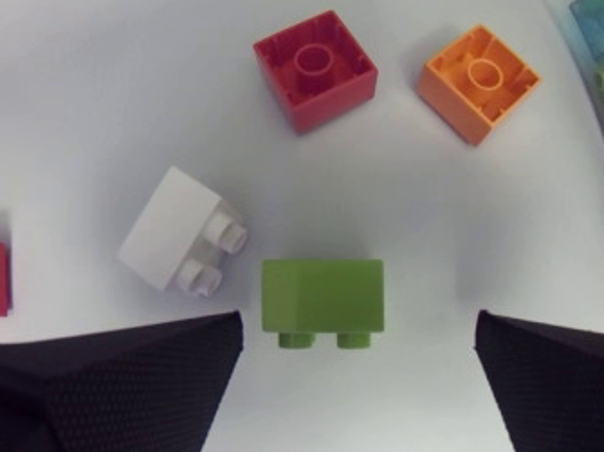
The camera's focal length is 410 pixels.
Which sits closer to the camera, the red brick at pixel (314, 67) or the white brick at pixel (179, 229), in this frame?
the white brick

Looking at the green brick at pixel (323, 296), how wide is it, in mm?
18mm

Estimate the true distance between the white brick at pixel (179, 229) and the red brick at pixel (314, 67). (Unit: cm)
7.3cm

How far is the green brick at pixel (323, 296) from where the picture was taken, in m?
0.102m

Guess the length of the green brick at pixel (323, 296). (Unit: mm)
32mm

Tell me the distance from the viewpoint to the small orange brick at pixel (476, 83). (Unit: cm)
13.1cm

